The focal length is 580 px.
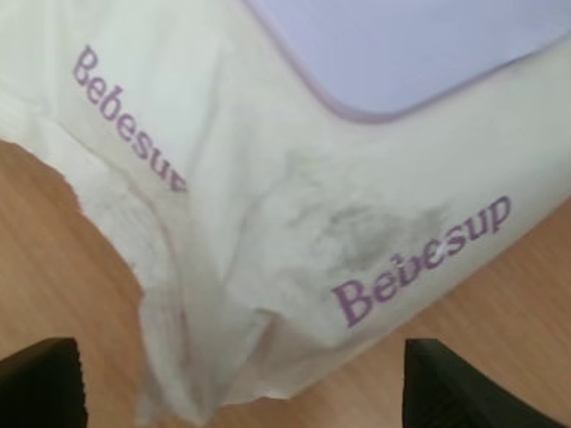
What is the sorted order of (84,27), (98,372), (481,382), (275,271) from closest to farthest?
1. (481,382)
2. (275,271)
3. (84,27)
4. (98,372)

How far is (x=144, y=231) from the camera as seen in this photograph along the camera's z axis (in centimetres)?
13.7

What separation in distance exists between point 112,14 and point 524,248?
15.1cm

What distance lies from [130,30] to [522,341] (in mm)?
150

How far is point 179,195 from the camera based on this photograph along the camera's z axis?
0.404 feet

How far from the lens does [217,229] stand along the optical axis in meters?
0.116

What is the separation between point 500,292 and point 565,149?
0.068 meters

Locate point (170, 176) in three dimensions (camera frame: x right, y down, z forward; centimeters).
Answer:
(-2.4, -0.8, 12.4)

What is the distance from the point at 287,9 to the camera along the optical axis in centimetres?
12.8

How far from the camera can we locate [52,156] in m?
0.147

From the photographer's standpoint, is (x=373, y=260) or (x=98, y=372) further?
(x=98, y=372)

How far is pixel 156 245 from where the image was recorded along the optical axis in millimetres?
135

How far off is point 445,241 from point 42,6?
113 millimetres

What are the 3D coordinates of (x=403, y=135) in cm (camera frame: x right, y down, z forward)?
(2.6, -1.7, 12.5)

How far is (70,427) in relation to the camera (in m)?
0.116

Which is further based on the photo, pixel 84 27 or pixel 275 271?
pixel 84 27

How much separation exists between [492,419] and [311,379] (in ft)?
0.216

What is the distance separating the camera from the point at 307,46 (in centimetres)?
12.5

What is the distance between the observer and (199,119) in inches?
4.86

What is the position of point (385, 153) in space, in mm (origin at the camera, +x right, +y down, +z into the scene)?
(22, -13, 124)

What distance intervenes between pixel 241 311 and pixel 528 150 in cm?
7.7

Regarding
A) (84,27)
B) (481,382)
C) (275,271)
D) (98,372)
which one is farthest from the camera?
(98,372)
